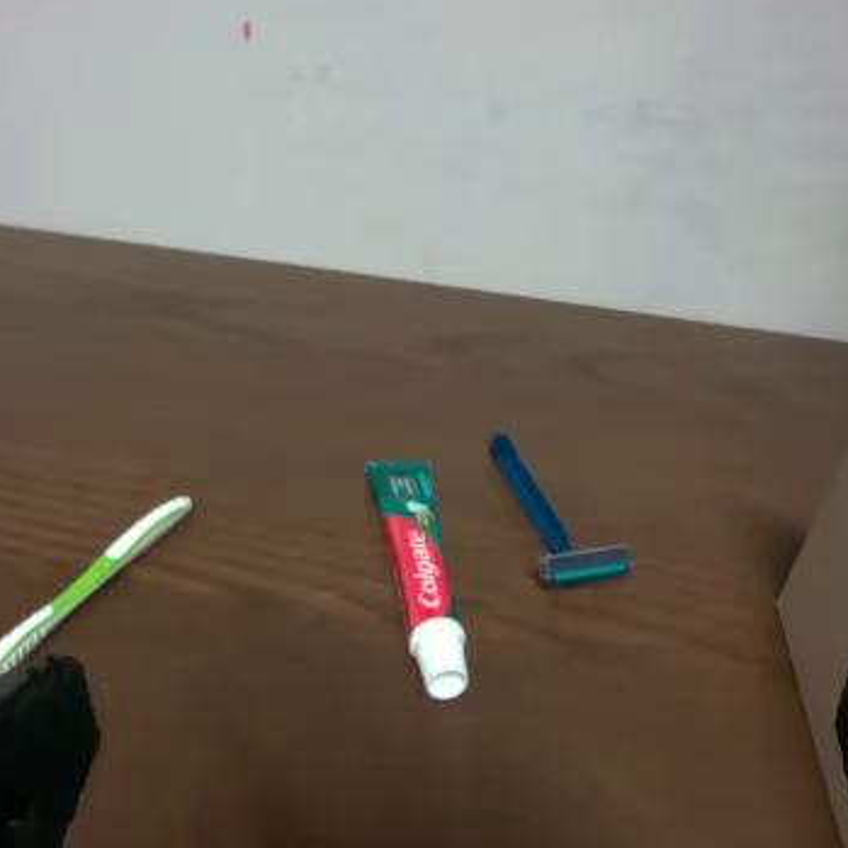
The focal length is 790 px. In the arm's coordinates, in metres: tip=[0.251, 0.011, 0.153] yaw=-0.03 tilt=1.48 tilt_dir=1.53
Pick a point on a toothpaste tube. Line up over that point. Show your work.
Toothpaste tube: at (402, 479)
Going straight down, the gripper lands: below the picture
Gap right in the picture ≈ -0.004 m
Gap up in the picture ≈ 0.251 m
Picture right, in the arm's axes = (cos(yaw), sin(yaw)) = (cos(-0.03), sin(-0.03)) = (1.000, -0.030)
Picture up, in the arm's axes = (-sin(yaw), cos(yaw)) = (0.030, 1.000)
Move = gap right * picture right + gap up * picture up = -0.004 * (1.000, -0.030) + 0.251 * (0.030, 1.000) = (0.004, 0.251) m
New position = tip + move = (0.251, 0.011) + (0.004, 0.251) = (0.255, 0.262) m
Distance to move = sqrt(0.004^2 + 0.251^2) = 0.251 m
Lined up before the move (within 0.02 m)? 0.251 >= 0.02, so no
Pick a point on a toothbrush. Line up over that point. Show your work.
Toothbrush: at (18, 642)
Going straight down, the gripper lands: below the picture
Gap right in the picture ≈ -0.139 m
Gap up in the picture ≈ 0.138 m
Picture right, in the arm's axes = (cos(yaw), sin(yaw)) = (cos(-0.03), sin(-0.03)) = (1.000, -0.030)
Picture up, in the arm's axes = (-sin(yaw), cos(yaw)) = (0.030, 1.000)
Move = gap right * picture right + gap up * picture up = -0.139 * (1.000, -0.030) + 0.138 * (0.030, 1.000) = (-0.135, 0.142) m
New position = tip + move = (0.251, 0.011) + (-0.135, 0.142) = (0.116, 0.153) m
Distance to move = sqrt((-0.135)^2 + 0.142^2) = 0.196 m
Lined up before the move (within 0.02 m)? 0.196 >= 0.02, so no
